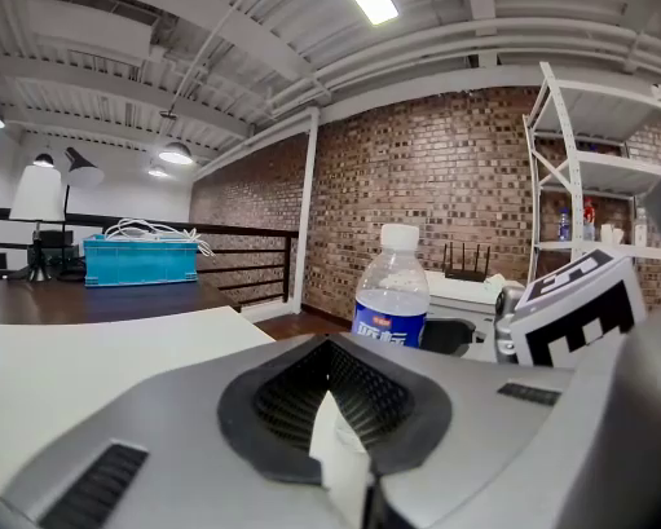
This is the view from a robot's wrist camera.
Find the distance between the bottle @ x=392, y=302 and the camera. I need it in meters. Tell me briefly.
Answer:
In camera coordinates, the bottle @ x=392, y=302 has a depth of 0.142 meters.
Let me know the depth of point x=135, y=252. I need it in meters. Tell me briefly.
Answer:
Looking through the camera, point x=135, y=252 is about 0.445 meters away.
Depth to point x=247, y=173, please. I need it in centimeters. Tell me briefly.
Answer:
The z-distance from the camera to point x=247, y=173 is 282.9 centimeters.
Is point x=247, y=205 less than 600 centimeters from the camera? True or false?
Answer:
True.
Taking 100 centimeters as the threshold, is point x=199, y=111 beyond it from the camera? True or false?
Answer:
True.
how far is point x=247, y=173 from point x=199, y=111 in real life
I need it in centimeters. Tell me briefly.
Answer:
Point x=247, y=173 lies at a distance from point x=199, y=111 of about 124.9 centimeters.
